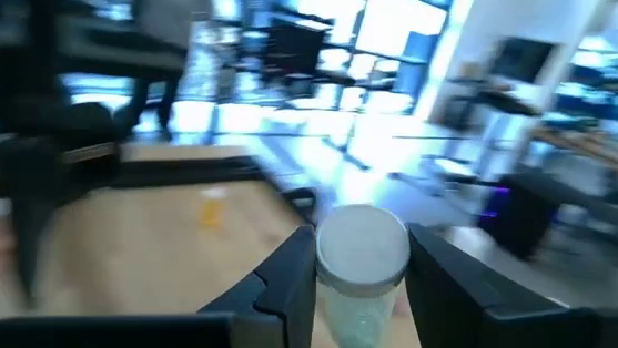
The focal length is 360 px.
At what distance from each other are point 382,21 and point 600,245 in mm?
2724

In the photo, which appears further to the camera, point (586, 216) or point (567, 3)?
point (567, 3)

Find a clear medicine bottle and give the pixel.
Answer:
(361, 272)

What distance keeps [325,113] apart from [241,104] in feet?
3.09

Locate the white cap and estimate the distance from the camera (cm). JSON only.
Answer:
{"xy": [362, 244], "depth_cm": 9.8}

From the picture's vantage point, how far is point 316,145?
3576mm

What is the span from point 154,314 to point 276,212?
30.7 centimetres

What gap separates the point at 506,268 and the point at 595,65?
2.16 metres

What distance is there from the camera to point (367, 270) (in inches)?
3.67

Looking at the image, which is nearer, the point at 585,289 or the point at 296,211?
the point at 296,211

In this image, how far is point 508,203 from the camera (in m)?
2.54

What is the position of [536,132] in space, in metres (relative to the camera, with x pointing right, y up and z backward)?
(1.831, 0.335, -2.787)

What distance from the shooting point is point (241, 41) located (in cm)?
264.4

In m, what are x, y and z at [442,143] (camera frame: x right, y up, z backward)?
(1.512, 0.346, -4.005)

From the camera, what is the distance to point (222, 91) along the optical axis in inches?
116.14

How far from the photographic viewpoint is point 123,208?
1.954ft

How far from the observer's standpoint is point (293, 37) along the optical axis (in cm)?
236.7

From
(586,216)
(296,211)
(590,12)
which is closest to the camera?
(296,211)

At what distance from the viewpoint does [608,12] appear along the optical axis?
3041 millimetres
